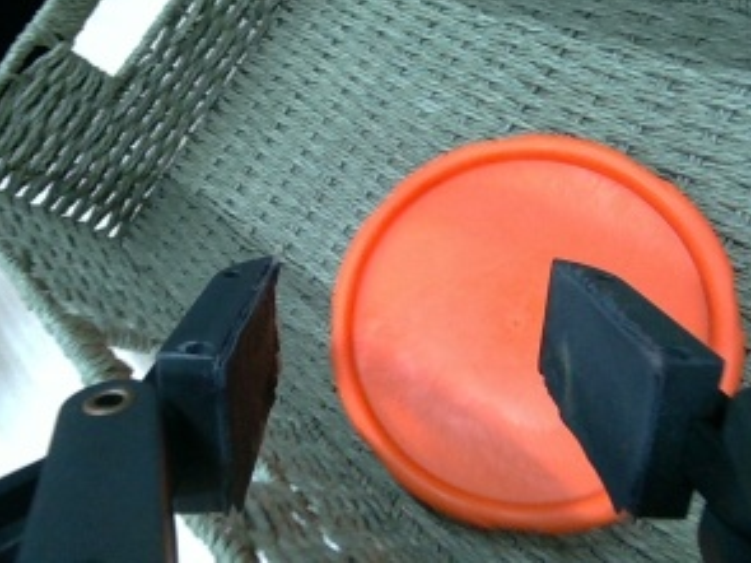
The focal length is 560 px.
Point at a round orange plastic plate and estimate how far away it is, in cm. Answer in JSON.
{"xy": [523, 199], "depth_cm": 22.5}
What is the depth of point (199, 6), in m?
0.315
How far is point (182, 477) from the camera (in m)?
0.073
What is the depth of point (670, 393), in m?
0.069
